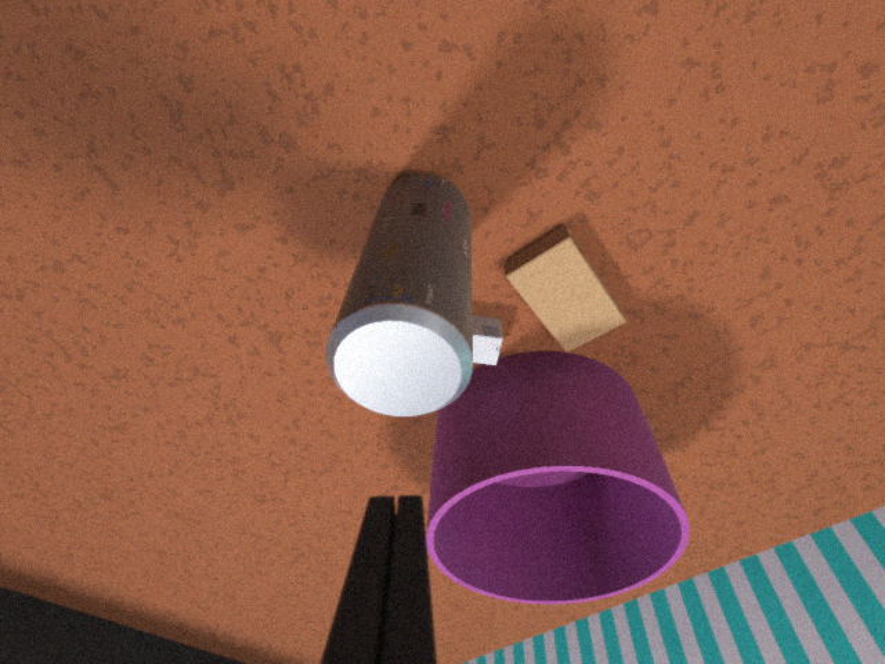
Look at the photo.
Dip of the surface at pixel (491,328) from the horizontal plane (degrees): 90°
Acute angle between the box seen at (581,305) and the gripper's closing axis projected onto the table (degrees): 53°
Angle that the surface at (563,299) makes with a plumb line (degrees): 90°
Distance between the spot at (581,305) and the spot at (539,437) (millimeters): 83 millimetres
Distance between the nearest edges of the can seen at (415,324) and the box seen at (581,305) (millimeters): 29 millimetres
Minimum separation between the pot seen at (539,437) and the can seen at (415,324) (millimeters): 88 millimetres
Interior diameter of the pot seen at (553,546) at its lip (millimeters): 152 millimetres
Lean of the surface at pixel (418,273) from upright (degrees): 0°
